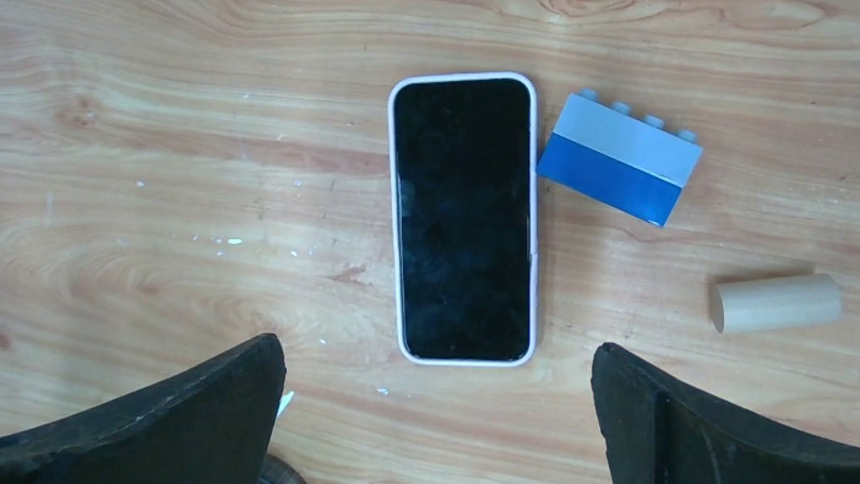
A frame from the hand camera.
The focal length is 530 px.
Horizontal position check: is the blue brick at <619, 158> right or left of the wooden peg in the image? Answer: left
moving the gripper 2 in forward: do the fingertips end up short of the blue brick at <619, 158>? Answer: yes
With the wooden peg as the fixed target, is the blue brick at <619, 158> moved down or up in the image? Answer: down
